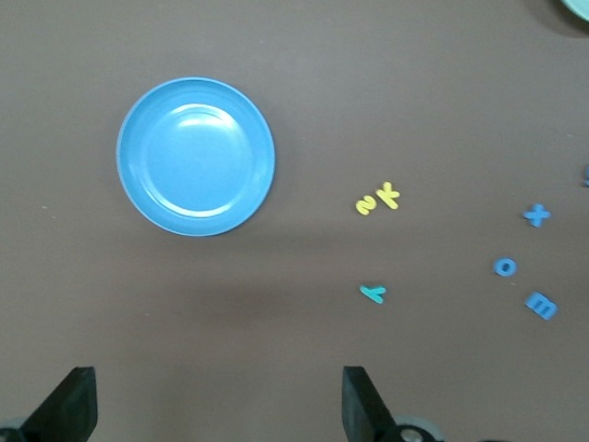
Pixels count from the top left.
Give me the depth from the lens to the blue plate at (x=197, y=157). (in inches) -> Estimated at 21.3 in.
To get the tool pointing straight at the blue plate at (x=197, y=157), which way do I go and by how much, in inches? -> Adjust 2.1 in to the left and 4.2 in up.
